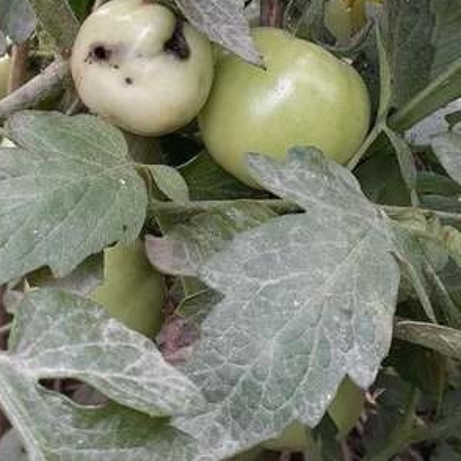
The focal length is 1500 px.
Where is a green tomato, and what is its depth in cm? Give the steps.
Location: (284, 104)
Opposite edges: (199, 118), (366, 90)
Span in the image = sqrt((366 - 199)^2 + (118 - 90)^2) = 169 px
Physical span ≈ 6.4 cm
Depth = focal length * physical span / span in the image = 1500 * 6.4 / 169 = 56.8 cm
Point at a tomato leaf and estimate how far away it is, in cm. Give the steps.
Location: (295, 306)
Opposite edges: (226, 453), (348, 174)
Span in the image = sqrt((348 - 226)^2 + (453 - 174)^2) = 305 px
Physical span ≈ 9.8 cm
Depth = focal length * physical span / span in the image = 1500 * 9.8 / 305 = 48.2 cm
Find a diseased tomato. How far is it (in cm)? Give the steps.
Location: (141, 66)
Opposite edges: (85, 21), (198, 110)
Span in the image = sqrt((198 - 85)^2 + (110 - 21)^2) = 144 px
Physical span ≈ 5.4 cm
Depth = focal length * physical span / span in the image = 1500 * 5.4 / 144 = 56.3 cm
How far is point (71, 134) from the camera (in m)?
0.527
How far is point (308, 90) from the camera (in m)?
0.563
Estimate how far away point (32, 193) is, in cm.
50.4
